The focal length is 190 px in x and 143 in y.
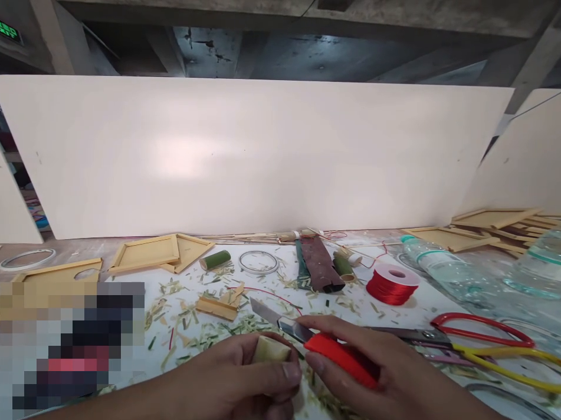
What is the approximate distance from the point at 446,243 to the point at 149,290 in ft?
2.389

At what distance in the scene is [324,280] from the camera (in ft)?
1.172

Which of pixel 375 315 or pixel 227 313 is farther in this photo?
pixel 375 315

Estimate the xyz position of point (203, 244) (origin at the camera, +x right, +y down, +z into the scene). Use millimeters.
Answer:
(-194, 115, 444)

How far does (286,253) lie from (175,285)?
25.7cm

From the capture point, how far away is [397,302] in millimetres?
360

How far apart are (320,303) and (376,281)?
0.106m

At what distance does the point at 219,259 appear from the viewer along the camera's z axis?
1.255ft

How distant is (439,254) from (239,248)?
15.83 inches

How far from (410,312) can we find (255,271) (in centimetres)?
25.3

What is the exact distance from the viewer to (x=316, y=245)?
1.630 feet

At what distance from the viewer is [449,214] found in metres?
0.765

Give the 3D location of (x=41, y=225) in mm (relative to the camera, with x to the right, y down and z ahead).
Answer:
(-796, 69, 461)

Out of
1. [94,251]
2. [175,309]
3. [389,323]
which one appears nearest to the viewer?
[175,309]

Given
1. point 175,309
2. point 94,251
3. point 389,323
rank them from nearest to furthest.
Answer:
1. point 175,309
2. point 389,323
3. point 94,251

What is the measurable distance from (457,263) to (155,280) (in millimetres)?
562

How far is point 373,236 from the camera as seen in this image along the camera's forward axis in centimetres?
64.2

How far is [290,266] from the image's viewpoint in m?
0.417

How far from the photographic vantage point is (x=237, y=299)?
1.003ft

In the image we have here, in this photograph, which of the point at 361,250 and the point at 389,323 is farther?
the point at 361,250

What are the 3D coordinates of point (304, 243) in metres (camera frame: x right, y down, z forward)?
(0.057, 0.117, 0.520)

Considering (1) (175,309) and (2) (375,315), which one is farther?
(2) (375,315)

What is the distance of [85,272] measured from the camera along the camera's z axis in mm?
302
